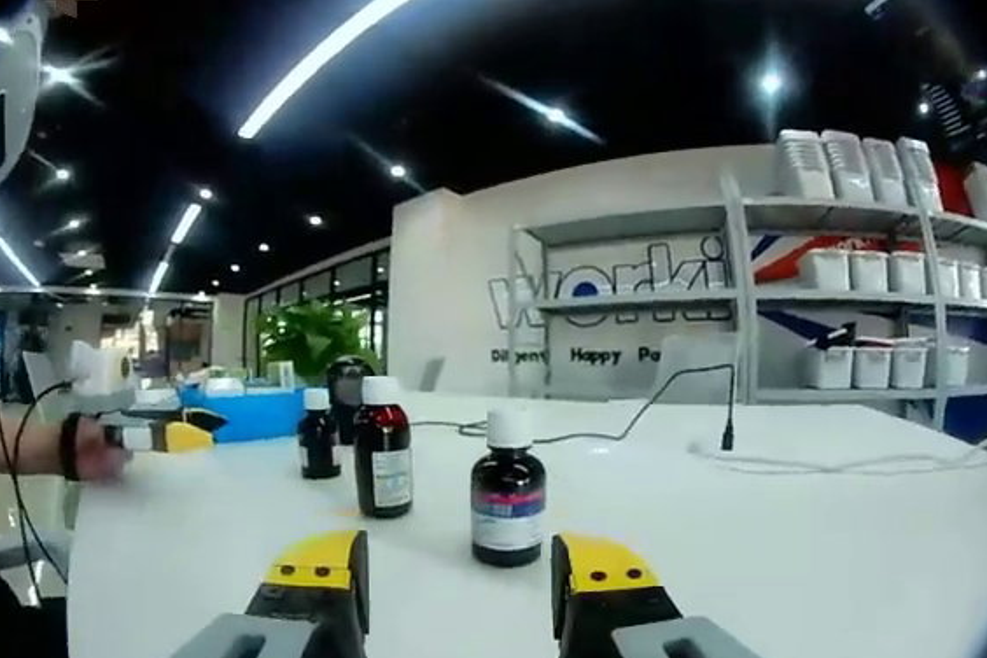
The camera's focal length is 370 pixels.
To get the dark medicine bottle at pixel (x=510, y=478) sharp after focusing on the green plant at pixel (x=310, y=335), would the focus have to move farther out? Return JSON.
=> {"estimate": "no"}
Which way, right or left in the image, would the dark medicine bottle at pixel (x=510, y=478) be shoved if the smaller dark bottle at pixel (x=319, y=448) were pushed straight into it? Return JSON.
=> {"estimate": "right"}
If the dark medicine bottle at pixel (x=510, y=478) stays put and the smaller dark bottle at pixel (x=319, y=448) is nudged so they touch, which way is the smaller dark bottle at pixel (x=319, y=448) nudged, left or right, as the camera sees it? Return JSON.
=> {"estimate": "right"}
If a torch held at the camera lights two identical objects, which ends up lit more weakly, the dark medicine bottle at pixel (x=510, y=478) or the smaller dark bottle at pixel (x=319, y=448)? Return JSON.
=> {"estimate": "the smaller dark bottle"}
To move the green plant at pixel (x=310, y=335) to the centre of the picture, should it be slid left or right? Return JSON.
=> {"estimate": "right"}
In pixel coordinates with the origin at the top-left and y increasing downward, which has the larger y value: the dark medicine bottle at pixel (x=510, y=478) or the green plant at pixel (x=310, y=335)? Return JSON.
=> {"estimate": "the dark medicine bottle"}
